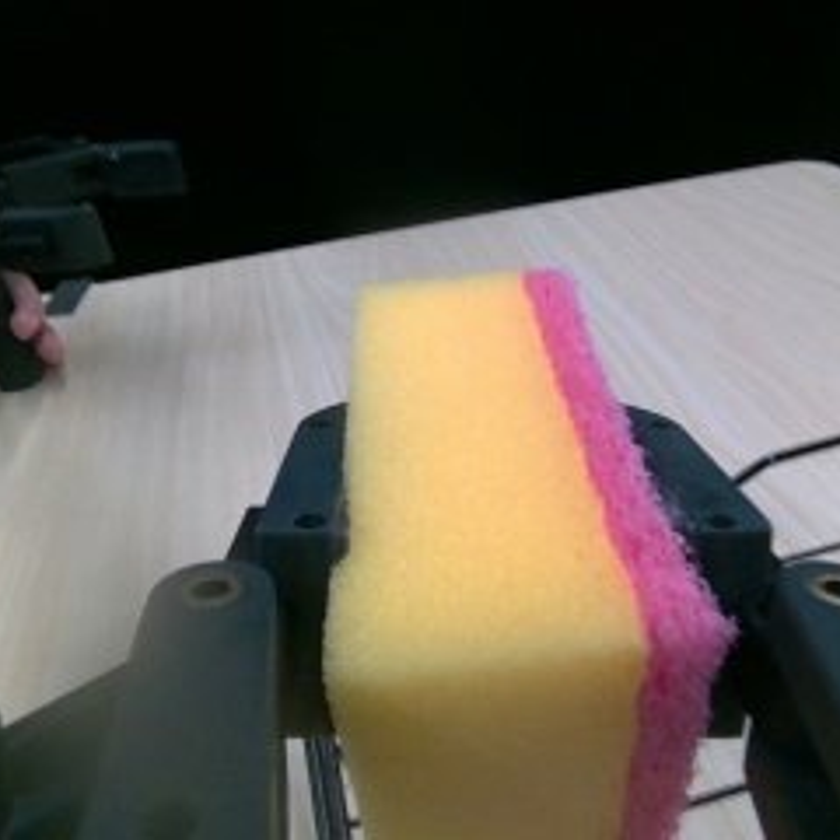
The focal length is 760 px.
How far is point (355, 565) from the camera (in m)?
0.06
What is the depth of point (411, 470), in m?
0.07
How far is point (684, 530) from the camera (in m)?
0.07
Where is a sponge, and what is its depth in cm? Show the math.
Location: (530, 635)
Endpoints: (348, 554), (684, 554)
Size in the image = 684 - 348 = 336 px
True size: about 2.6 cm
Distance from the camera = focal length * true size / size in the image = 760 * 2.6 / 336 = 5.9 cm
